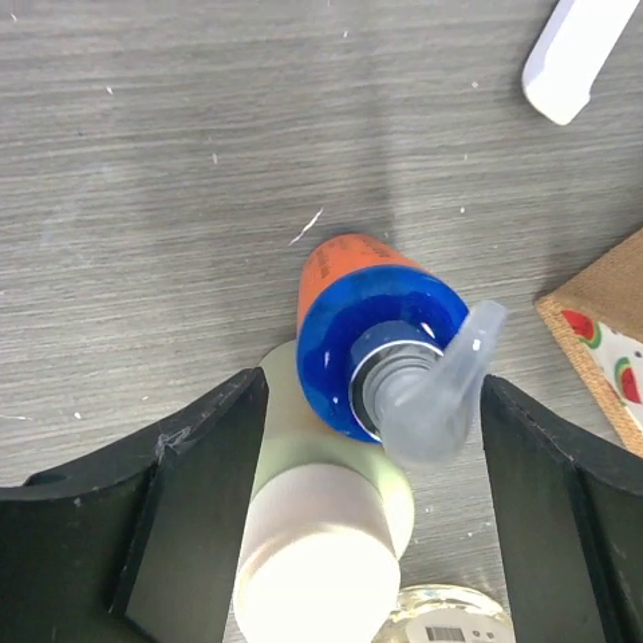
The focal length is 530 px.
| the white cap near (x=319, y=549) horizontal offset from tool tip | 0.5 inches to the left. |
